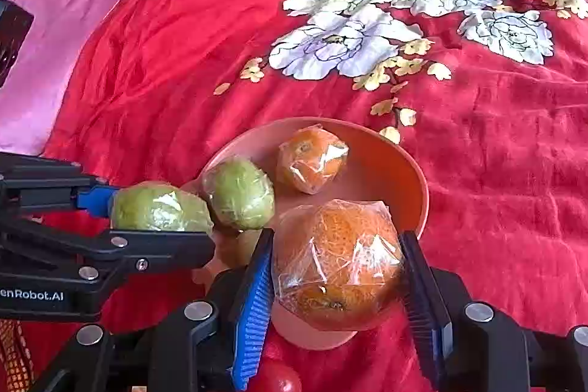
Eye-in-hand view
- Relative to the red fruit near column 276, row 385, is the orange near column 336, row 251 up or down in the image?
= up
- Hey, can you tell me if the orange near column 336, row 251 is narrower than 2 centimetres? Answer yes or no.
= No
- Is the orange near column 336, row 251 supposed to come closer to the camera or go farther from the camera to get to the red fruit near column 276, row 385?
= farther
